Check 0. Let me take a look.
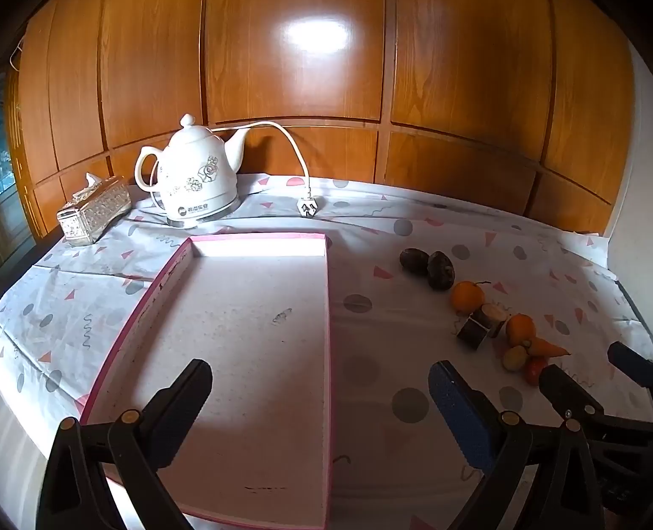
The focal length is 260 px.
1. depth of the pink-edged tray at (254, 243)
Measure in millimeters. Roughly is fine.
324 mm
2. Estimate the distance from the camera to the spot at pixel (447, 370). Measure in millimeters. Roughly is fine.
90 mm
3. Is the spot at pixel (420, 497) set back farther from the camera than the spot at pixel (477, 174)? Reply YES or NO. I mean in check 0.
NO
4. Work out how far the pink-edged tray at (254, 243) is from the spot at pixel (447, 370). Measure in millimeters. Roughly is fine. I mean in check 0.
282 mm
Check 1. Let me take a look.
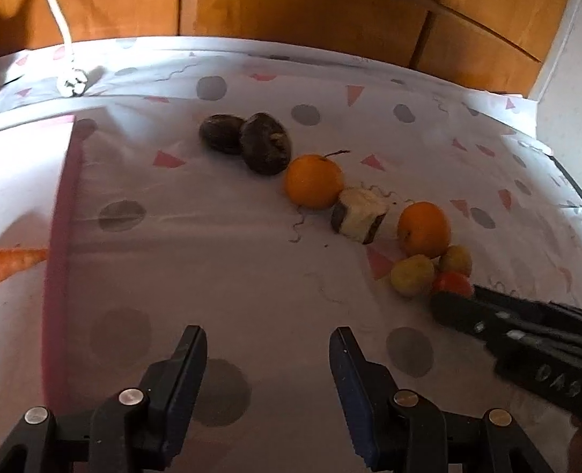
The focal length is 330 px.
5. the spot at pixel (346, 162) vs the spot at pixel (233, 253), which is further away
The spot at pixel (346, 162)
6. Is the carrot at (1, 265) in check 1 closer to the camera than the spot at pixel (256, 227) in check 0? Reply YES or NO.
YES
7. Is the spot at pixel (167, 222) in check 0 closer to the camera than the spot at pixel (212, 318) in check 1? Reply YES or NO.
NO
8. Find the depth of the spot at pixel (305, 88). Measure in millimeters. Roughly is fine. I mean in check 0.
424 mm
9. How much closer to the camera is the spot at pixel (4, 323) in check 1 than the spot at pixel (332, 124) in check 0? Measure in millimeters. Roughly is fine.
353 mm
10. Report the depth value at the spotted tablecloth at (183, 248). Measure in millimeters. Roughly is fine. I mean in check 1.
176 mm
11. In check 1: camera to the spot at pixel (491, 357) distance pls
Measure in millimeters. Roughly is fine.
170 mm
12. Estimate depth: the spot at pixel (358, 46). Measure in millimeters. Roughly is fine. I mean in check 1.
461 mm
